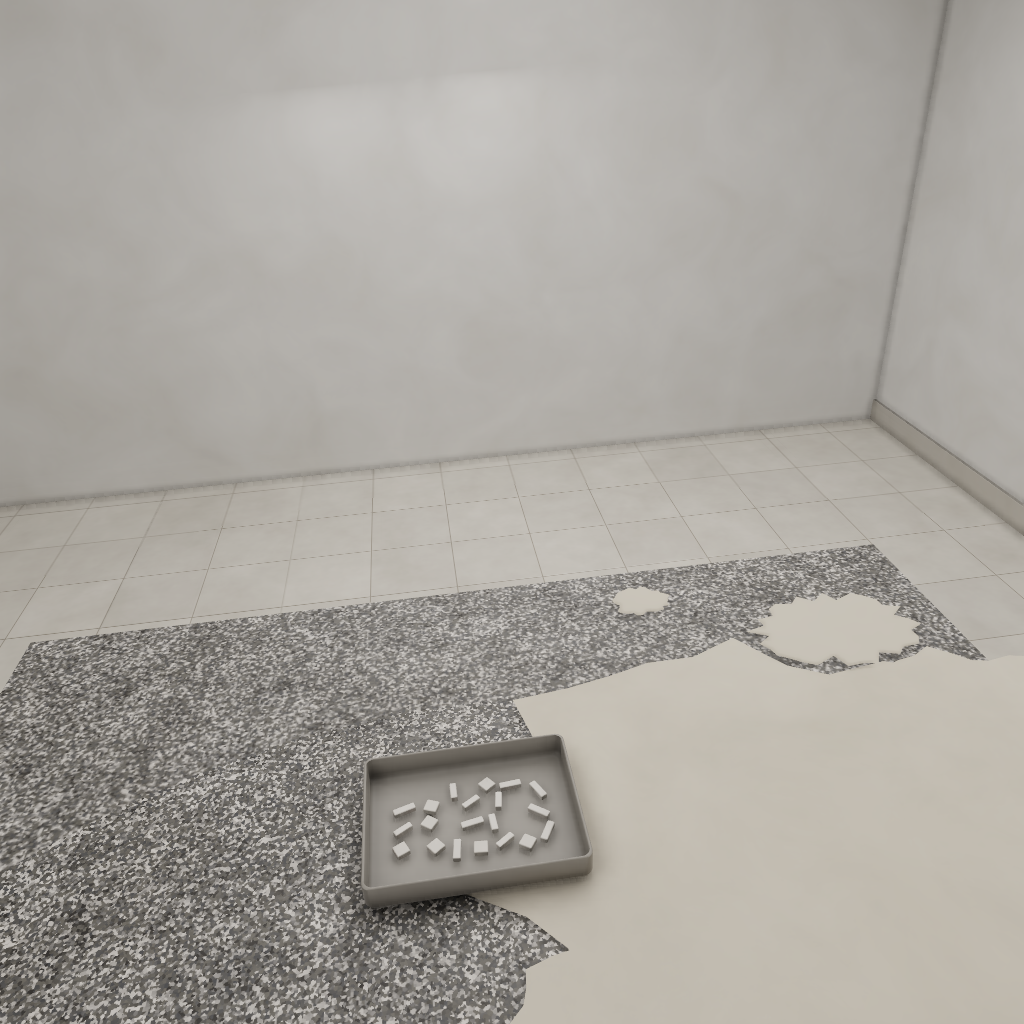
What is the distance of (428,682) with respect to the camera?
1.349m

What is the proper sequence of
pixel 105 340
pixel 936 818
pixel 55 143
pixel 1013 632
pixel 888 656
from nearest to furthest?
pixel 936 818, pixel 888 656, pixel 1013 632, pixel 55 143, pixel 105 340

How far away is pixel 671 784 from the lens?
3.732 feet

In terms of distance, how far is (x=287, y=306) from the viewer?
10.910ft

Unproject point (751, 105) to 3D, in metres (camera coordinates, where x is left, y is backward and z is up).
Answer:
(-0.922, -3.196, 1.565)

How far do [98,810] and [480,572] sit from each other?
1.875 m

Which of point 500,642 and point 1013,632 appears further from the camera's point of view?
point 1013,632

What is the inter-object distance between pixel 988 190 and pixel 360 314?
240.0 cm

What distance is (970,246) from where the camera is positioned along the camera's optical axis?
3135 mm

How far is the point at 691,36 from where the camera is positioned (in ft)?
10.015

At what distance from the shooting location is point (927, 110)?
3294 mm

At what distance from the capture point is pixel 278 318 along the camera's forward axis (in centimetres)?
334.3

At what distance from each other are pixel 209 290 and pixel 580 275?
148.3 cm

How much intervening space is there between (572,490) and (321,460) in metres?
1.122

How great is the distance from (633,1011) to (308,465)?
3.067 meters

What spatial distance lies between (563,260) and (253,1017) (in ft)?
9.798

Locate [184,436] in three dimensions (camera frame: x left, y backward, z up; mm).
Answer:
(1392, -3529, 321)

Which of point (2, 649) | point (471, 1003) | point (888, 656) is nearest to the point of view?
point (471, 1003)

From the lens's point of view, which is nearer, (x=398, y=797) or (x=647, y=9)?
(x=398, y=797)

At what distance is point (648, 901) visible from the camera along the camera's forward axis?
98.6 cm

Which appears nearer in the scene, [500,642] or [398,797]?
[398,797]

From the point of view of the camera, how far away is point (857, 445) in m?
3.703

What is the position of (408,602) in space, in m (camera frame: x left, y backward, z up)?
(0.193, -1.545, -0.168)
